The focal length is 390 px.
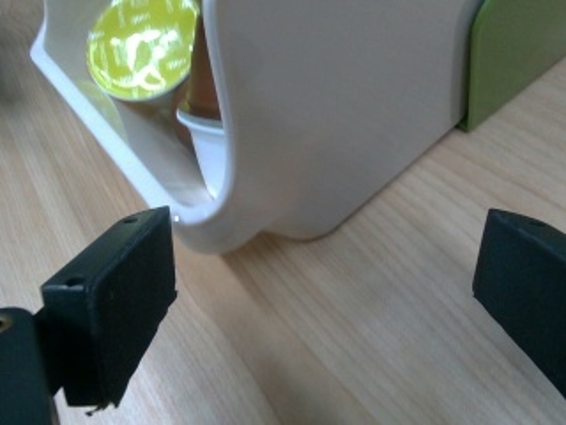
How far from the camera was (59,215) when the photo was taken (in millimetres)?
177

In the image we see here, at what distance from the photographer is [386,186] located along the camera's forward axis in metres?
0.17

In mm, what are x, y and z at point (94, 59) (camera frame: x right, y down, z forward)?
(-80, -65, 163)

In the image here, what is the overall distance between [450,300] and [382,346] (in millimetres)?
31

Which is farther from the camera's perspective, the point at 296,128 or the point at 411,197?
the point at 411,197

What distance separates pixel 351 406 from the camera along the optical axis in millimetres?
121

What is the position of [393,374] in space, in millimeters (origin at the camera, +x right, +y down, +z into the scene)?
(36, 53, 125)

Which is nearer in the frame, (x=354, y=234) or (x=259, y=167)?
(x=259, y=167)

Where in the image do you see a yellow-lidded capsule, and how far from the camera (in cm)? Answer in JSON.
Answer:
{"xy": [142, 43], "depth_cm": 16.1}

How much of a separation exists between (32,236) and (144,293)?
127mm

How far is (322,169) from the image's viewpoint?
12.2cm

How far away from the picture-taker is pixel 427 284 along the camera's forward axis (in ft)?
0.47

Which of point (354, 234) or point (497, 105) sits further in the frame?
point (497, 105)

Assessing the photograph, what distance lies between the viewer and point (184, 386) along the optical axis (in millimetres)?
128

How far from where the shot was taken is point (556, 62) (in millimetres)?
212

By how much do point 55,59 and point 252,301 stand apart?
125mm

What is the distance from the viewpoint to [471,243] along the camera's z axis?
0.15 m
